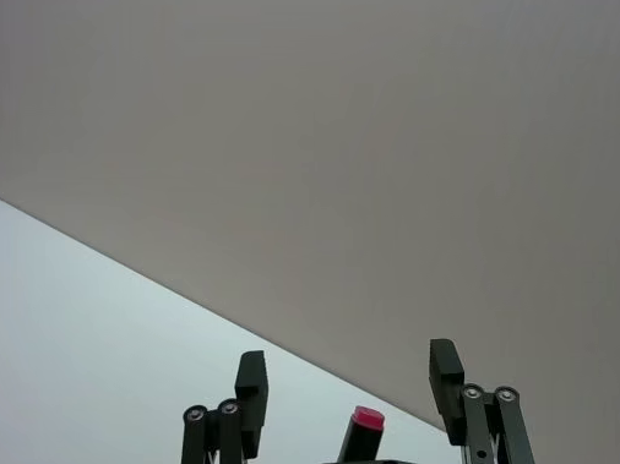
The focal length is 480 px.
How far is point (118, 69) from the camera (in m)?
0.554
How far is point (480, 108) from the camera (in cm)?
37.0
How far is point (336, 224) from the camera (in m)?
0.453
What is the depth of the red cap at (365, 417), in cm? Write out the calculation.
Physical span ≈ 1.3 cm
Opposite edges: (353, 414), (383, 422)
Span in the image = √((383 − 353)² + (422 − 414)²) = 31 px
Distance = focal length × physical span / span in the image = 480 × 1.3 / 31 = 20.1 cm
